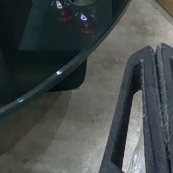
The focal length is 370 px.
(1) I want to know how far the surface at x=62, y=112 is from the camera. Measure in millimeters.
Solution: about 976 mm
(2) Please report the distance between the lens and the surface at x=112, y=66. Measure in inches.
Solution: about 42.0 in
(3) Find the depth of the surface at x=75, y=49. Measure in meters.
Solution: about 0.495 m
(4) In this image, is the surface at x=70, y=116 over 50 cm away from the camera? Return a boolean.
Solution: true
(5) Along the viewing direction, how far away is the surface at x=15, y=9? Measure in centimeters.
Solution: about 56.0 cm
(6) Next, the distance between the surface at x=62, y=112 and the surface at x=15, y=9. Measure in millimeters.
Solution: about 457 mm
